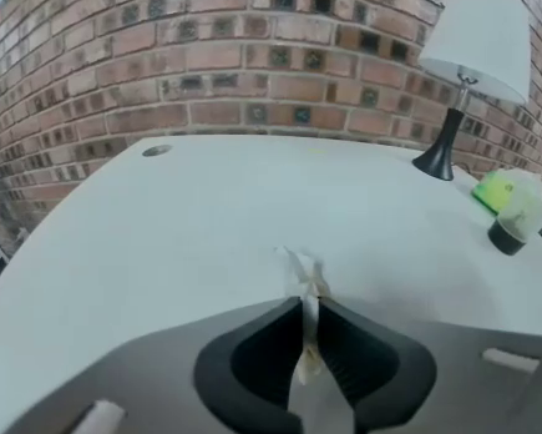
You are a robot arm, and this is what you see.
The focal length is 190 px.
Estimate the distance between the camera and the tissue @ x=304, y=267. Measure in inches. A rough figure will do.
6 inches
Which lies at a shorter distance from the camera: the spot at pixel x=423, y=151 or the spot at pixel x=271, y=322?
the spot at pixel x=271, y=322
How far from the camera would you say the spot at pixel x=457, y=154 is in inches? A rough figure will do.
16 inches
What distance separates the tissue @ x=304, y=267 from the spot at pixel x=423, y=151 in inches? A rough figure will do.
20 inches
I want the one farther from the camera, the spot at pixel x=172, y=81 or the spot at pixel x=459, y=180.
the spot at pixel x=172, y=81
How far apart are the spot at pixel x=271, y=322 and the spot at pixel x=459, y=180 in real space, point to point in inches? A rough figure will do.
17 inches
From the camera's point of view, how much farther is the spot at pixel x=423, y=130 than the spot at pixel x=449, y=163 in inches? A rough figure will do.
4 inches
what is distance between the spot at pixel x=423, y=130 and the spot at pixel x=457, y=154
Measure in inches. A rough figure will do.
8 inches
